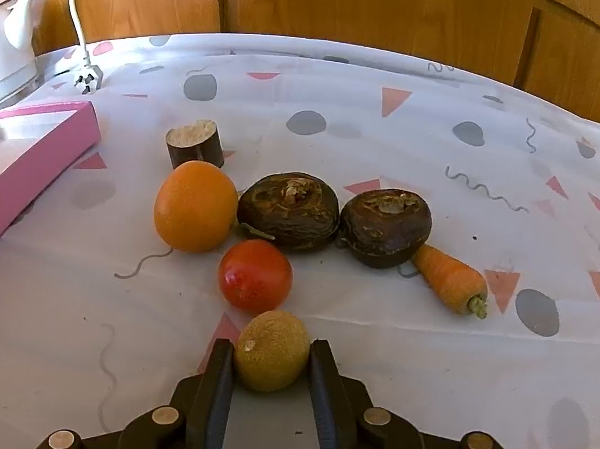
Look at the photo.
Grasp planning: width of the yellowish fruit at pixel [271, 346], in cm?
roughly 2.4cm
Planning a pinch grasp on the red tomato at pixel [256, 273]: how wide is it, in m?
roughly 0.028m
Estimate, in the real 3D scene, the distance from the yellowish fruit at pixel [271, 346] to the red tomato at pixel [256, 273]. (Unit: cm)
roughly 3.0cm
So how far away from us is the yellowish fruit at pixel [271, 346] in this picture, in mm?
roughly 106mm
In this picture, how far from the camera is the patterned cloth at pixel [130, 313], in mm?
roughly 132mm
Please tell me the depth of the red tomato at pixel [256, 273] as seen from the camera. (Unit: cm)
roughly 12.5cm
